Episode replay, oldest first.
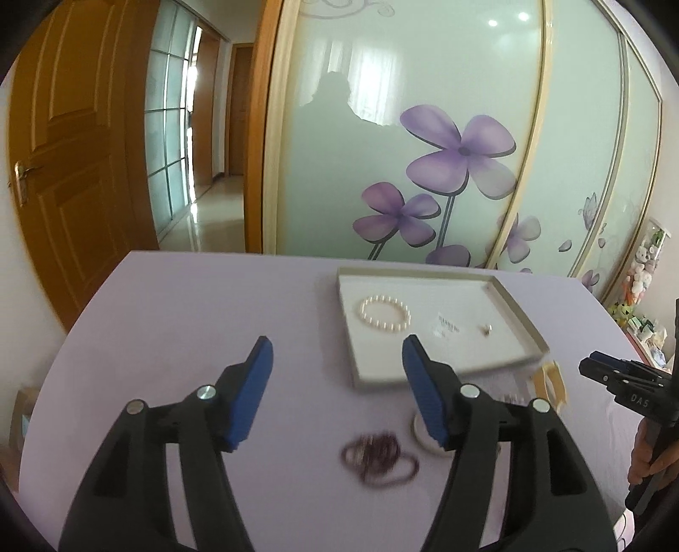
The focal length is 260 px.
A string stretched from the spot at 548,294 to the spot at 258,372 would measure 0.628 meters.
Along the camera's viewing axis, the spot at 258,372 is 0.095 meters out.
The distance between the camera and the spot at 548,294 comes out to 0.456 meters.
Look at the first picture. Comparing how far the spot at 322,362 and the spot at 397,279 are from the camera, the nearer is the spot at 322,362.
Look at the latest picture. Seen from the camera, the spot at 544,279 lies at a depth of 0.512 meters.
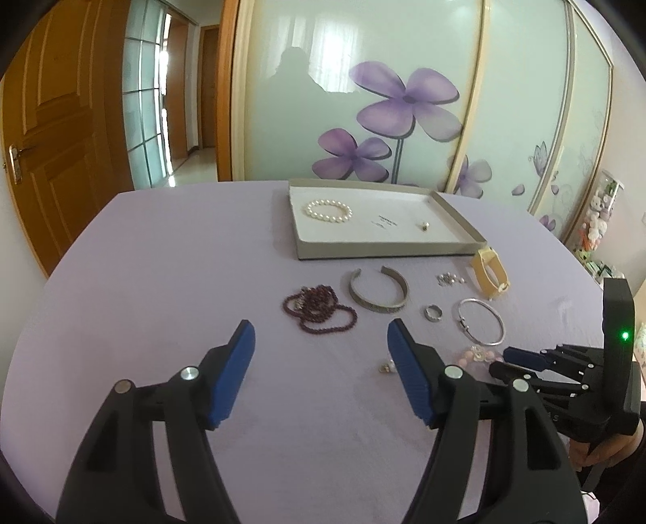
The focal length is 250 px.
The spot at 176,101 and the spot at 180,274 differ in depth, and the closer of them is the spot at 180,274.
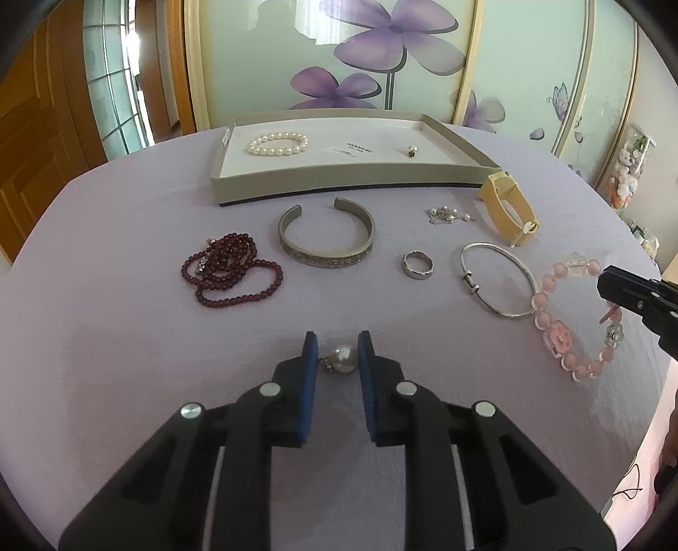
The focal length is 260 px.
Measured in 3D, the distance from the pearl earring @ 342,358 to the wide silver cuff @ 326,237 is 0.091 meters.
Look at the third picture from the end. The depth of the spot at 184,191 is 2.178 meters.
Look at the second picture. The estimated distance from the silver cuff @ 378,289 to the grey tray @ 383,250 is 0.056 meters.
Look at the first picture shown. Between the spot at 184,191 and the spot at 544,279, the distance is 2.799 meters.
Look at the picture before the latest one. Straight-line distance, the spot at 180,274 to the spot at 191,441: 0.244 meters.
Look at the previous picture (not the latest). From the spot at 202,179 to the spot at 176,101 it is 1.391 meters.
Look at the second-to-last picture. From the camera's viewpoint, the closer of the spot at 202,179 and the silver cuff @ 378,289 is the silver cuff @ 378,289.
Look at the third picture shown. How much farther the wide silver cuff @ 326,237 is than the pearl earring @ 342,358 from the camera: 0.062 meters.
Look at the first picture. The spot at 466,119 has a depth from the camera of 0.592 meters.
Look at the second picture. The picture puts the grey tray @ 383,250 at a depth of 0.298 meters.
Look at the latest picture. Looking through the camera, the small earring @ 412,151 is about 0.273 meters away.
